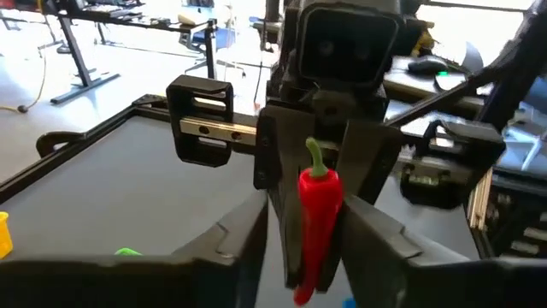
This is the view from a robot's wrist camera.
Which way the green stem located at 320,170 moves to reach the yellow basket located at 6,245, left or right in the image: left.
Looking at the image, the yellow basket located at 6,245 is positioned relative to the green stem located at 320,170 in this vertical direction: down.
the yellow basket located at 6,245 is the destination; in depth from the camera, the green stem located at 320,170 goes farther
